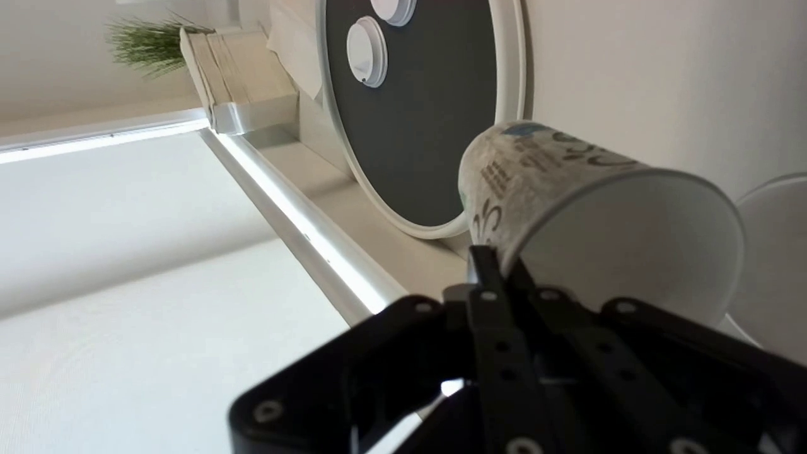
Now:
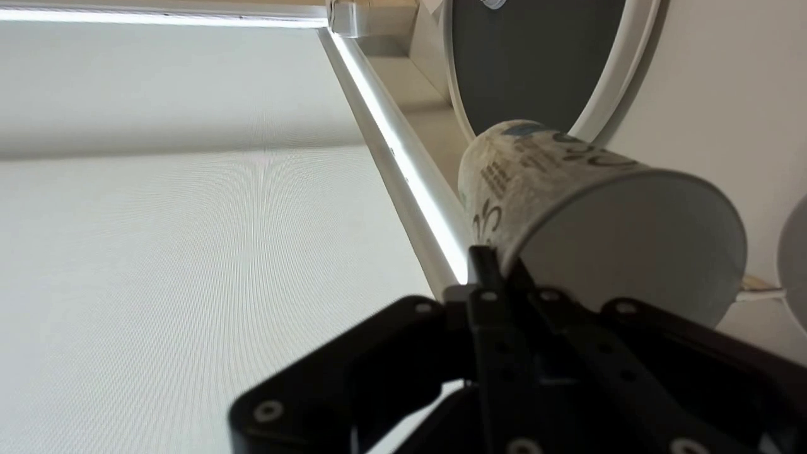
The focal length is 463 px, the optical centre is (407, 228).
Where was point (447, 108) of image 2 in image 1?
[353, 184]
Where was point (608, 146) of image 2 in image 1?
hidden
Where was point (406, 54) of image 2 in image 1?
[297, 139]
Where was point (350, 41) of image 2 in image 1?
[237, 138]
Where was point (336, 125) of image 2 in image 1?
[243, 224]
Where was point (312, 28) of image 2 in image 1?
[193, 131]
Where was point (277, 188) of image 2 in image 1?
[193, 307]
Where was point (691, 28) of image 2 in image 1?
[558, 77]
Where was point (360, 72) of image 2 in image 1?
[256, 165]
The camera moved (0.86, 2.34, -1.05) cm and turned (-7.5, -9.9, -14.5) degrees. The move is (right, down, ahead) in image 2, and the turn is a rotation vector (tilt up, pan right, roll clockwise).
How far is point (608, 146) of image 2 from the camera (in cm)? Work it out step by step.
Same point in image 1: hidden, so can't triangulate
Estimated depth: about 47.9 cm
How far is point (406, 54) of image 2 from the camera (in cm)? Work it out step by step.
Same point in image 1: (297, 139)
Lens distortion: small
With the camera's turn undone = (297, 139) rotated by (7.5, 9.9, 14.5) degrees = (409, 62)
Disparity in y = 62 - 54 = 8 px, too small to triangulate
Estimated depth: about 113.8 cm
